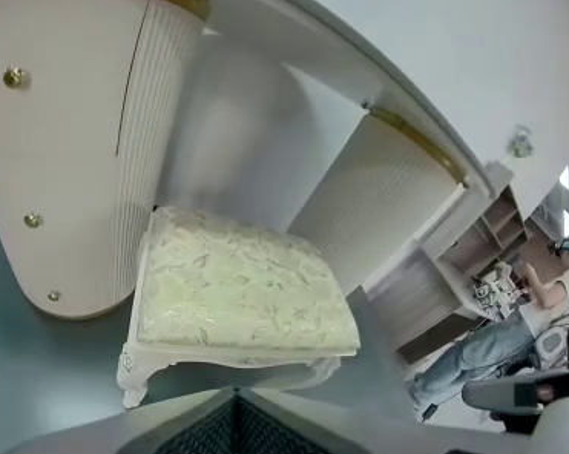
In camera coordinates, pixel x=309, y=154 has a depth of 88 cm.
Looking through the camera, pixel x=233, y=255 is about 32 cm away.
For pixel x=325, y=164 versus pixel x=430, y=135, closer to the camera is pixel x=430, y=135.
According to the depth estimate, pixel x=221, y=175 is 84 cm from the camera.
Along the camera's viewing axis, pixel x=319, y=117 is 80 cm out.
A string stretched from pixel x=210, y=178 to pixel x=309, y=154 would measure 37 cm.
